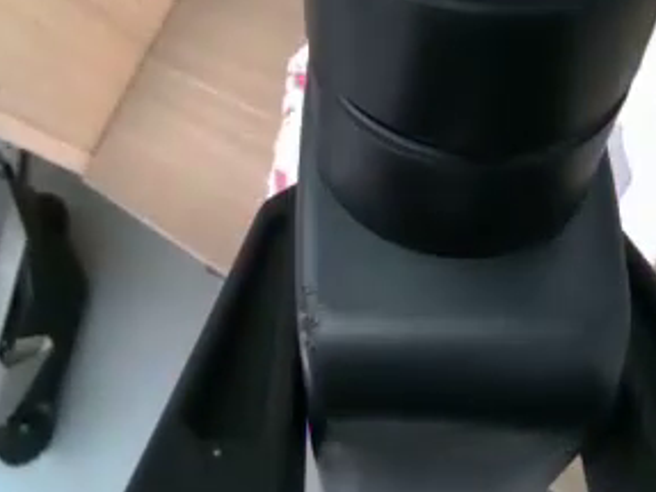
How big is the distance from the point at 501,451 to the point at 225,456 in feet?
0.115

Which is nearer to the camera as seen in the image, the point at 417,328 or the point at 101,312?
the point at 417,328

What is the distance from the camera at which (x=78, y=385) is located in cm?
175.5

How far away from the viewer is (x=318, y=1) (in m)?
0.062

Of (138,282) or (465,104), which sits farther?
(138,282)

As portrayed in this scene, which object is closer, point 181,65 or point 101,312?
point 181,65

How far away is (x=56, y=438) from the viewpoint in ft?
5.706

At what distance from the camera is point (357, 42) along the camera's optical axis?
0.061 m

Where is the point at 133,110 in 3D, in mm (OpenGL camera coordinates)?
(-188, 131, -739)

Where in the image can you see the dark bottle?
[490, 181]

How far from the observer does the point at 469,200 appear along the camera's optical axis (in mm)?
72

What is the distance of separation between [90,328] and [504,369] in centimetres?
181.4

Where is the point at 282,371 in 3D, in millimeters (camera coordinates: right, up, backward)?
(-5, -15, -90)

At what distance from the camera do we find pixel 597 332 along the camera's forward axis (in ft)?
0.259

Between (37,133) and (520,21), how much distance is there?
2.356 feet

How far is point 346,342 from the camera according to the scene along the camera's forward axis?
0.080m

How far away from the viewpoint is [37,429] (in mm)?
1744
